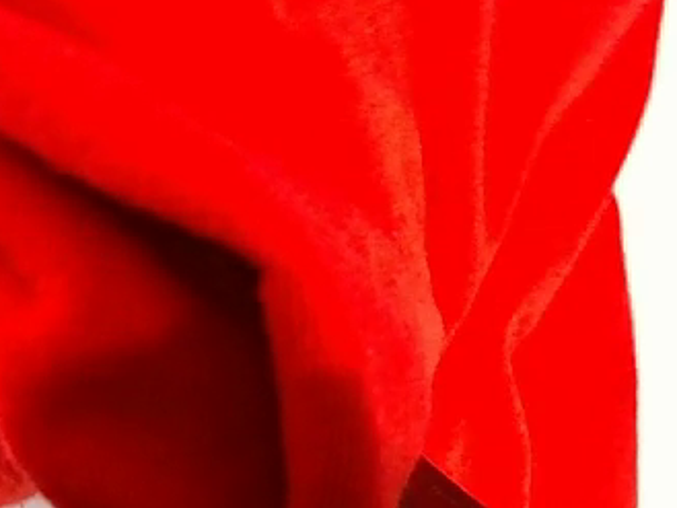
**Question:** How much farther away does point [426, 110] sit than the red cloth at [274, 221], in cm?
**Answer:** It's 6.1 cm farther away.

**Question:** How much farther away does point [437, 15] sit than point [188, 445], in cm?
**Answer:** It's 6.8 cm farther away.

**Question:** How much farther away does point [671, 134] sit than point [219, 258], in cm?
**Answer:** It's 11.5 cm farther away.

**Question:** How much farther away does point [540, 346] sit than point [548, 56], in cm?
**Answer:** It's 2.9 cm farther away.

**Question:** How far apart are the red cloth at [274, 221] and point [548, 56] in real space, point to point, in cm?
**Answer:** I'd say 10.1 cm.

